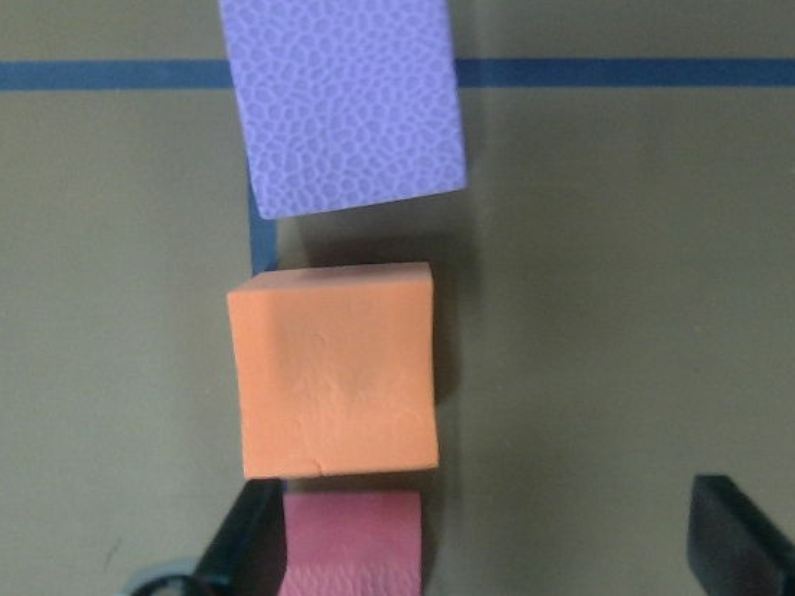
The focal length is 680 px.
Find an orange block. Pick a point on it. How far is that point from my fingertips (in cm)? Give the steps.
Where the fingertips would meet: pixel (486, 491), depth ≈ 15.9 cm
Orange block: pixel (331, 341), depth ≈ 20.4 cm
Ahead = object depth − fingertip depth = 20.4 − 15.9 = 4.5 cm
Right of the fingertips ≈ -4.3 cm
Down from the fingertips ≈ -3.5 cm
Total distance = √(ahead² + right² + down²) = √(4.5² + (-4.3)² + (-3.5)²) = 7.1 cm
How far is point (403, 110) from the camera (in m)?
0.181
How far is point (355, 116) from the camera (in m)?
0.181
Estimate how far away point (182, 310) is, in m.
0.256
